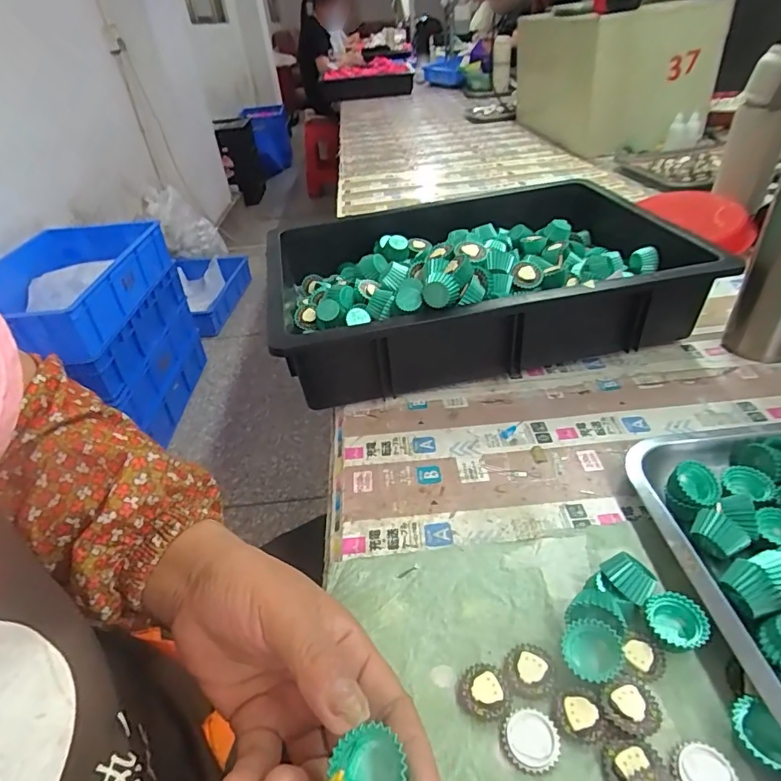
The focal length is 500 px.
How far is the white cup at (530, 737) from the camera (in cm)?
25.7
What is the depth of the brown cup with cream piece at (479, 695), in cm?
27.6
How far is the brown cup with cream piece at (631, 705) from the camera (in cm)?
26.0
